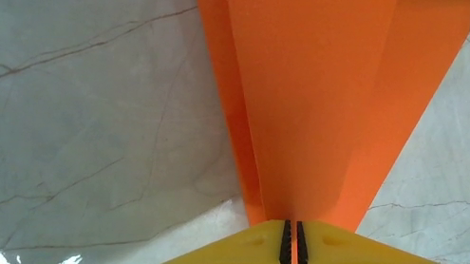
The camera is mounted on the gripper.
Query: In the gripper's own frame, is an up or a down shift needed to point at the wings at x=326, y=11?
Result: up
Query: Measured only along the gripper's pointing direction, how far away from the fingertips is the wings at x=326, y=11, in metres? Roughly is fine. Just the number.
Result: 0.04
